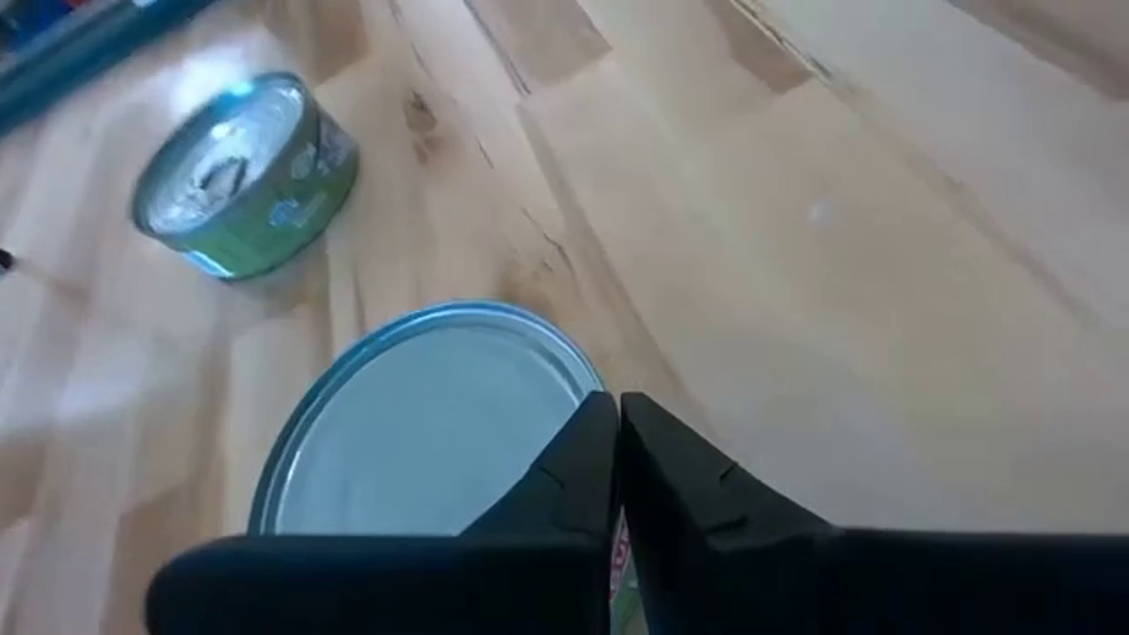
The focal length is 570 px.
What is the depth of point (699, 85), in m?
0.191
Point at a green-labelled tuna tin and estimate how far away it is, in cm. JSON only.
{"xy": [244, 184], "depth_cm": 20.5}
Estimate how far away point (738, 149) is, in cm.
17.2
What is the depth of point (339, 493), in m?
0.132
